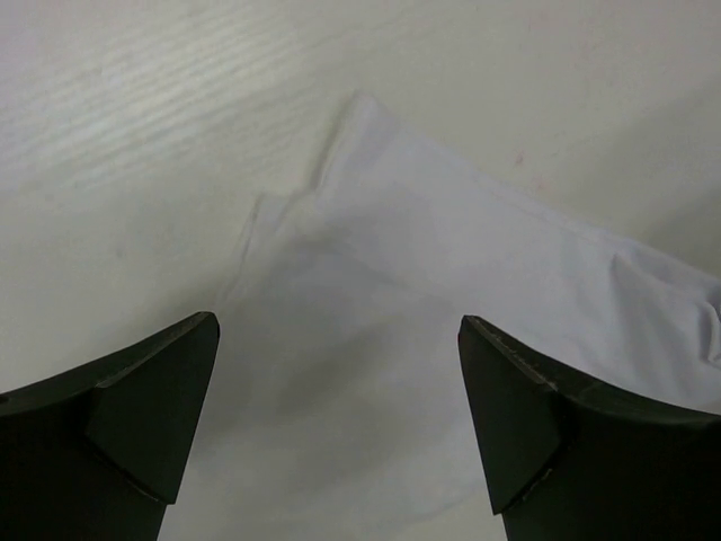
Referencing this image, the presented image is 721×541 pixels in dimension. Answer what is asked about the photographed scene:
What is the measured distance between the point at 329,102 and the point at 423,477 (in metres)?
0.222

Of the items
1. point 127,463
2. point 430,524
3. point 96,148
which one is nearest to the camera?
point 127,463

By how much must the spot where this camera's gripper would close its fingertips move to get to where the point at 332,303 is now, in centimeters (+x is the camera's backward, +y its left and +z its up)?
(-8.2, 0.6, 0.0)

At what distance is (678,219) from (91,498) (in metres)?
0.350

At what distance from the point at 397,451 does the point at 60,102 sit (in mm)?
242

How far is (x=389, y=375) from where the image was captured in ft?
0.817

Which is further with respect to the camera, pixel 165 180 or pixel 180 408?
pixel 165 180

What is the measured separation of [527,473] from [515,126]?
0.208m

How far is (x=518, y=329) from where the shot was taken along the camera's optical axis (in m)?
0.272

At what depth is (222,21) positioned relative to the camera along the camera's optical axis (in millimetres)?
196

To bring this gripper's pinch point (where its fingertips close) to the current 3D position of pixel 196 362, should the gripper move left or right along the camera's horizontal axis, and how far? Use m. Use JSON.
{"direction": "left", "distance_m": 0.042}

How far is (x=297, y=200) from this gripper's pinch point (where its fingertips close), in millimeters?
88

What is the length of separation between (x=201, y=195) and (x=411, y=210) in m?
0.108

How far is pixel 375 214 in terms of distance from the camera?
23.2 cm

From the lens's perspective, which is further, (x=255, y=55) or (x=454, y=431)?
(x=454, y=431)

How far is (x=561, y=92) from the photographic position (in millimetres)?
254

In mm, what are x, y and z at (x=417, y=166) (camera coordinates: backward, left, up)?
(-235, -33, 56)

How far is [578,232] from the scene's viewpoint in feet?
0.896

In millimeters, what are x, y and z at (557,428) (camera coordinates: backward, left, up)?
(-78, -36, -28)

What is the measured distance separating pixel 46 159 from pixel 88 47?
1.94 inches

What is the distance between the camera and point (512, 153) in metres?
0.251

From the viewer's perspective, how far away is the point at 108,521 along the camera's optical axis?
0.086 metres

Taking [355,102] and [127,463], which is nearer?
[127,463]

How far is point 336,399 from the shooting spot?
24.1 centimetres

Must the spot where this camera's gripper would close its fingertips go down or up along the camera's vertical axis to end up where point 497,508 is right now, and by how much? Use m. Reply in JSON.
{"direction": "down", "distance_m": 0.044}

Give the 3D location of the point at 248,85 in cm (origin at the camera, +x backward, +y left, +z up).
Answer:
(-20.2, 4.9, 8.6)

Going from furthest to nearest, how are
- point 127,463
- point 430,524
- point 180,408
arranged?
1. point 430,524
2. point 180,408
3. point 127,463
